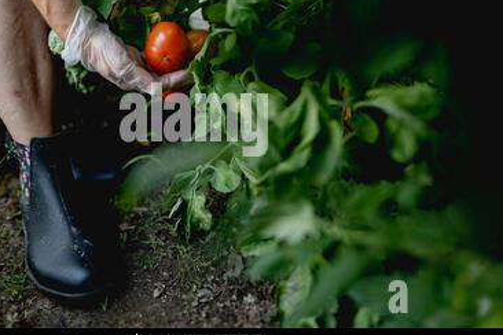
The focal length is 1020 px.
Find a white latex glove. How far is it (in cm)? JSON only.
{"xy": [113, 56], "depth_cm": 145.5}
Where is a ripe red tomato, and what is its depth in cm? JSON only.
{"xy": [166, 48], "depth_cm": 149.9}
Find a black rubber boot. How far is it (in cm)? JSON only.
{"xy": [70, 223], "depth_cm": 146.4}
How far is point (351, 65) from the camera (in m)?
1.23
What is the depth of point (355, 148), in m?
1.28
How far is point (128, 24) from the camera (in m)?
1.57
